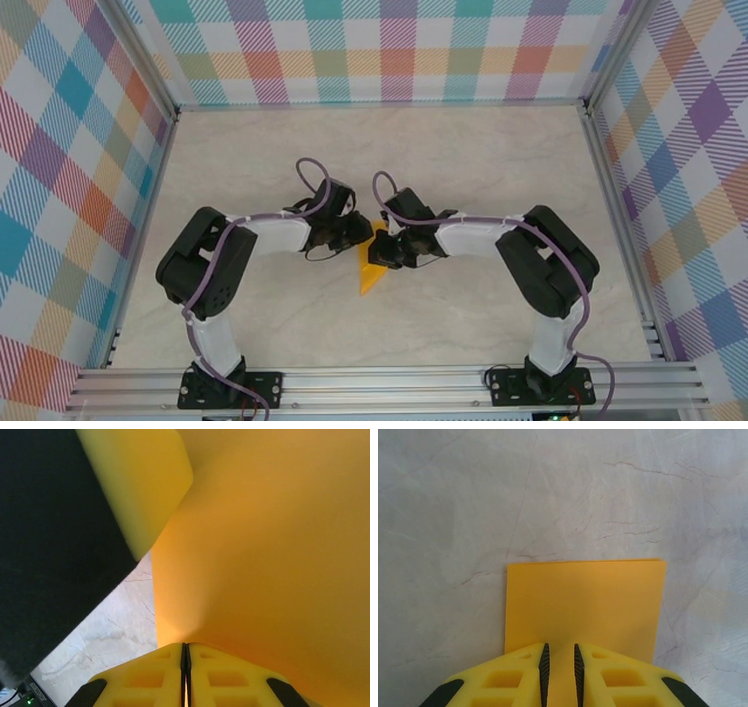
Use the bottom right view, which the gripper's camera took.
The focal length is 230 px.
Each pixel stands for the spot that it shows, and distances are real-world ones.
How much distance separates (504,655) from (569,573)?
0.131ft

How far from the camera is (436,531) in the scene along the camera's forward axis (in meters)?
0.066

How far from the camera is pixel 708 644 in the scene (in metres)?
0.188

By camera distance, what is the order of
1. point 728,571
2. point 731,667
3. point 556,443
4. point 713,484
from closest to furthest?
point 556,443, point 713,484, point 728,571, point 731,667

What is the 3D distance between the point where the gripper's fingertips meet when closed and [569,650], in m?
0.010

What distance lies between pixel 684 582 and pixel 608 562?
0.074 metres

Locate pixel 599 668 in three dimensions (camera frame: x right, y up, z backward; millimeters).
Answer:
(12, -30, -69)

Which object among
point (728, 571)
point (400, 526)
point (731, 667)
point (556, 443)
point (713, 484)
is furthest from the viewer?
point (731, 667)

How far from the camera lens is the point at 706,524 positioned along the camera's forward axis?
0.156 metres

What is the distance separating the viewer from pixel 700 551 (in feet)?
0.513

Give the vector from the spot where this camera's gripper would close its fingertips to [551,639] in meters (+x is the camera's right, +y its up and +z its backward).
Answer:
(-0.004, 0.005, -0.003)

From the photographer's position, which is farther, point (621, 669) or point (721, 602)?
point (721, 602)

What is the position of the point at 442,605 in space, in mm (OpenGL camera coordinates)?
(-37, -12, -70)

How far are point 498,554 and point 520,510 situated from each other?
0.017 m

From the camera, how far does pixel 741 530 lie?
0.627 ft

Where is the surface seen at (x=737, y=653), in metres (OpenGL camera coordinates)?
(0.185, -0.088, -0.234)

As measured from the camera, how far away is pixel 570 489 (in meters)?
0.090

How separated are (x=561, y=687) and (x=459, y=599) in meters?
0.063

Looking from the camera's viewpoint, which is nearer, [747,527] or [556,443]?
[556,443]

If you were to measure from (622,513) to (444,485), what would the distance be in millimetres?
77

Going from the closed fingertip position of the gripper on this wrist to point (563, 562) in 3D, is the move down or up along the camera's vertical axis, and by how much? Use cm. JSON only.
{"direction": "up", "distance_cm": 3.8}

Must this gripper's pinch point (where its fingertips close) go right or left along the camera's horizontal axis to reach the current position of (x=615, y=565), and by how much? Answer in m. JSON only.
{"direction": "right", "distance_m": 0.027}

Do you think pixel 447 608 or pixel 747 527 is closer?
pixel 447 608

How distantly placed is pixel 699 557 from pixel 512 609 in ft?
0.452

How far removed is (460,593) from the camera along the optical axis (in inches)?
2.86

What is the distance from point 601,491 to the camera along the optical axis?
0.324ft

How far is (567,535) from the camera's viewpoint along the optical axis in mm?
92
